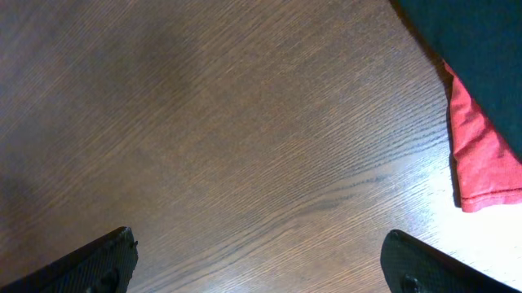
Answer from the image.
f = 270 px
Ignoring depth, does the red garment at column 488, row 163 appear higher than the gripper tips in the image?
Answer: Yes.
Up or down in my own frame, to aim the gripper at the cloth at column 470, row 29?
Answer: Up.
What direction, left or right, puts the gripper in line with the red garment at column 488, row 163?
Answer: Right.
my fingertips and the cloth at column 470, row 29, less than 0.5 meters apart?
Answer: Yes.
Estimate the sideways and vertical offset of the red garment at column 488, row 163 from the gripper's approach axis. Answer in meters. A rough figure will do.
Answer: Right by 0.20 meters, down by 0.04 meters.
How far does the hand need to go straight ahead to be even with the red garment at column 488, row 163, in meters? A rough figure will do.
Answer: 0.13 meters.
